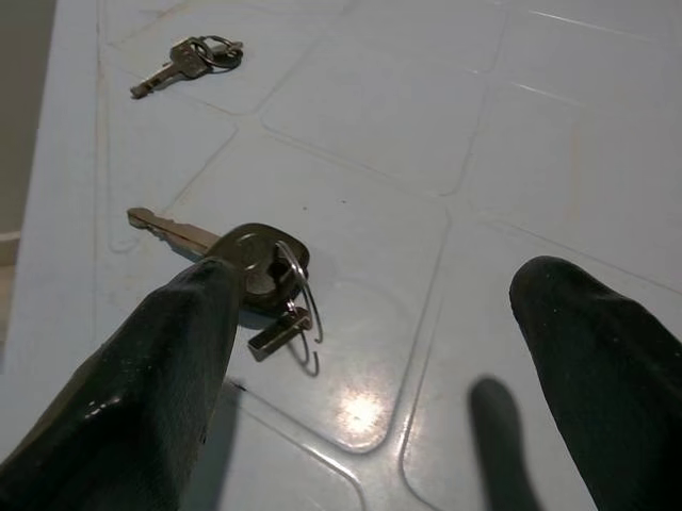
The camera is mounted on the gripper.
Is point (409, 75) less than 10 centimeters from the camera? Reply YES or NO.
NO.
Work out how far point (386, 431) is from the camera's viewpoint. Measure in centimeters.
11.8 centimeters.
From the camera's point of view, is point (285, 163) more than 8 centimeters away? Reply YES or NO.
YES.
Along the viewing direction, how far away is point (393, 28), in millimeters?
279 millimeters.
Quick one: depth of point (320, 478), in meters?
0.109 meters.
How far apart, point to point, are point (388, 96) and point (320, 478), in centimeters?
18.4 centimeters.
